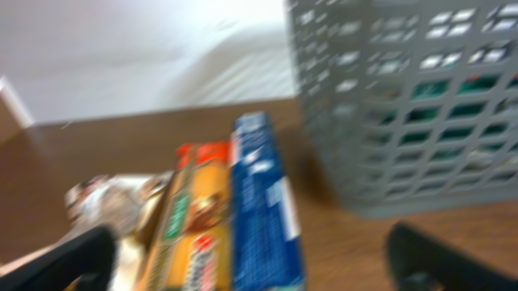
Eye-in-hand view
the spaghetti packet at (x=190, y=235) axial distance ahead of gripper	134 millimeters
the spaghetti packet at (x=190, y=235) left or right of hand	left
